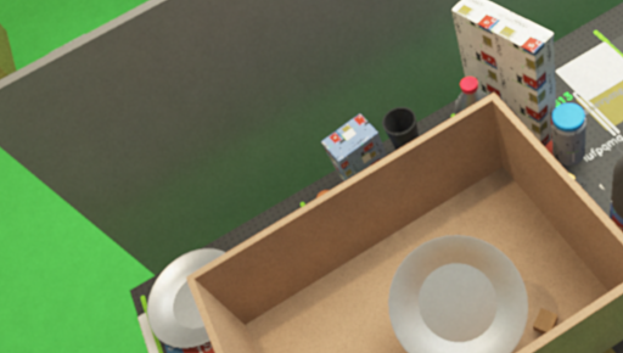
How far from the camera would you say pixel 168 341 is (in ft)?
4.40

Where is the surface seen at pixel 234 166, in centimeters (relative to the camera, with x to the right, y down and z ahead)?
(-16.9, -2.3, 155.4)

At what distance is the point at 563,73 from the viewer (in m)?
1.40

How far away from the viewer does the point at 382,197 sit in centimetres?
122.6

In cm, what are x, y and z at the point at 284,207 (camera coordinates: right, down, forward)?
(-5.5, 6.4, 144.6)

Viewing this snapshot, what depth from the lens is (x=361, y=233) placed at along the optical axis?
4.197 feet

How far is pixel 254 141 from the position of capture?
5.003 feet

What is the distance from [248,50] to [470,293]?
613 mm

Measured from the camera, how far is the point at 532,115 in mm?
1247

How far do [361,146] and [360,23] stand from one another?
0.29 metres

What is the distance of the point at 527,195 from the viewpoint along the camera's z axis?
128.1cm

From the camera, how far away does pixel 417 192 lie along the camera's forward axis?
1265 millimetres

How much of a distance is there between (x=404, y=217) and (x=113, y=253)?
5.028ft

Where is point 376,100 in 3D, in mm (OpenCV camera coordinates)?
(150, -176, 1591)

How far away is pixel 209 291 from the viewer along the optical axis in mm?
1202

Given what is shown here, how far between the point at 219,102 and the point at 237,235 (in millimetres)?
272
